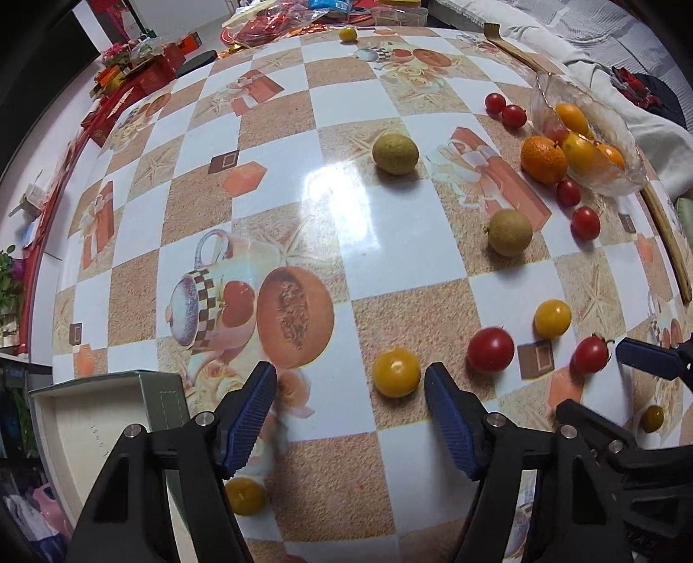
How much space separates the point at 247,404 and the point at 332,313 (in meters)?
0.064

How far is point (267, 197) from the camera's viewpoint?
15.6cm

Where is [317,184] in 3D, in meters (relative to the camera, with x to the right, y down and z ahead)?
(-0.020, -0.069, 0.155)

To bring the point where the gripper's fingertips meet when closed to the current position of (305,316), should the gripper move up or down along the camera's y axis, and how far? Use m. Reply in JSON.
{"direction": "up", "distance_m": 0.024}

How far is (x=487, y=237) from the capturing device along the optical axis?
0.452ft

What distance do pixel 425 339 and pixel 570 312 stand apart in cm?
8.3

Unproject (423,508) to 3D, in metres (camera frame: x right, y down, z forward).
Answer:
(0.039, 0.111, 0.103)

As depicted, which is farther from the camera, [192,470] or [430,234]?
[430,234]

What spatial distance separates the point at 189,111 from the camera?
0.664 ft

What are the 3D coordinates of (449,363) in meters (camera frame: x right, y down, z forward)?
(0.050, 0.033, 0.123)

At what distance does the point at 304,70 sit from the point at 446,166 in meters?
0.189

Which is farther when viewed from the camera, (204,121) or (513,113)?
(204,121)

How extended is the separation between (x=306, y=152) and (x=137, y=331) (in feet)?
0.561

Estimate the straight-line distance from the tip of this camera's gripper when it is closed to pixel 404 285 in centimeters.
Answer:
4.9

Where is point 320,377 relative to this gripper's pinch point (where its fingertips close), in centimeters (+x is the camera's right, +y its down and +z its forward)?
(-1.4, 0.5, -0.5)

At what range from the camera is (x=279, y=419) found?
0.122 meters

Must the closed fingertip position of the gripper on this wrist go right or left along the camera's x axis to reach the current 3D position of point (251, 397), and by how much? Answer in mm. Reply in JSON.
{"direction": "left", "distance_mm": 35}

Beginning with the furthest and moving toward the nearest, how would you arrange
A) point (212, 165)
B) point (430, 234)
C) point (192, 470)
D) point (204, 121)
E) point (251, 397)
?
point (204, 121) → point (212, 165) → point (430, 234) → point (251, 397) → point (192, 470)

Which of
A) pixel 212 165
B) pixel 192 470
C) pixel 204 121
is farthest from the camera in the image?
pixel 204 121

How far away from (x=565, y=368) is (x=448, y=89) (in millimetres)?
238

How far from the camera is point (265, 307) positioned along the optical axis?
13.8 centimetres

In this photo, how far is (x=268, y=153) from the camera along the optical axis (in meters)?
0.167

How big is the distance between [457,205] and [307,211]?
0.089 metres

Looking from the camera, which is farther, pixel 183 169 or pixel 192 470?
pixel 183 169

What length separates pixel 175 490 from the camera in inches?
3.28

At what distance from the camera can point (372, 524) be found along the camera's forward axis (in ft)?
0.336

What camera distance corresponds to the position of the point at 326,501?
108 mm
